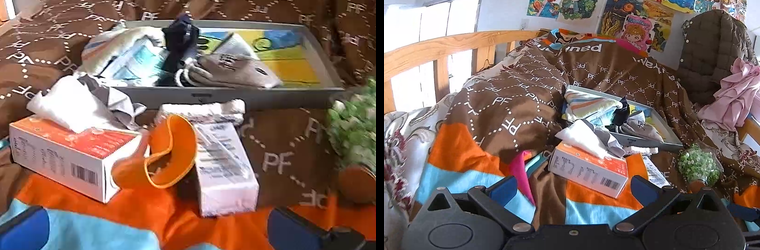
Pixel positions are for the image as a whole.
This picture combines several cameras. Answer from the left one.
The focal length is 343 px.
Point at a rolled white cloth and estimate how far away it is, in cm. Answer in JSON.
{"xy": [200, 111], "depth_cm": 36.4}
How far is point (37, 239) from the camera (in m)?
0.11
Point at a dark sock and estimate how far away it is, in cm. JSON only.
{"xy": [179, 37], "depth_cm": 44.4}
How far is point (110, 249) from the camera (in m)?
0.25
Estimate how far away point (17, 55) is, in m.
0.45
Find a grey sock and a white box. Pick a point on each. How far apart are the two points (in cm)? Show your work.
Grey sock: at (228, 74), depth ≈ 42.1 cm
White box: at (224, 170), depth ≈ 31.4 cm
Gap in the image plane ≈ 11.1 cm
Depth gap = 42.1 - 31.4 = 10.7 cm
Total distance = √(gap in the image plane² + depth gap²) = √(11.1² + 10.7²) = 15.4 cm
